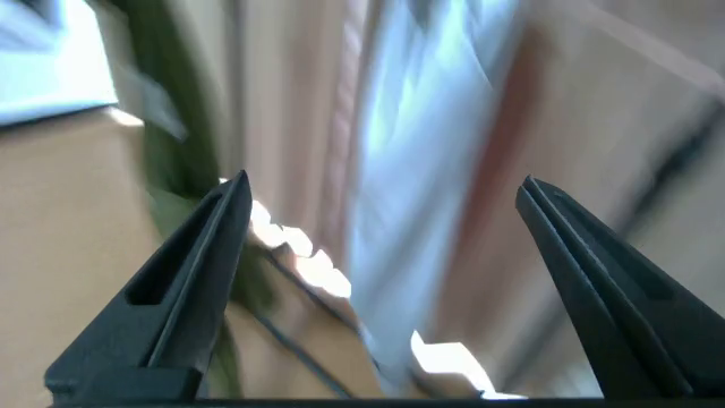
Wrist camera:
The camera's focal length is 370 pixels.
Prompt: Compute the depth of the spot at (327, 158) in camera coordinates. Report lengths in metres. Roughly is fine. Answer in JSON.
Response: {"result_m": 0.97}

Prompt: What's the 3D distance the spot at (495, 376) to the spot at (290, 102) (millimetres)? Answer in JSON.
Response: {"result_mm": 911}

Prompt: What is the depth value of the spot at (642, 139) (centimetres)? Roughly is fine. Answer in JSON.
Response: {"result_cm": 56}

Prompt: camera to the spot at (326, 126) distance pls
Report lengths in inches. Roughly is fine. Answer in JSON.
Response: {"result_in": 36}

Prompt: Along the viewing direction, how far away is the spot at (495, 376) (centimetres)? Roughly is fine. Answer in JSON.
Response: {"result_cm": 97}

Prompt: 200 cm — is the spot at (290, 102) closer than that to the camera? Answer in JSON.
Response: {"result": true}

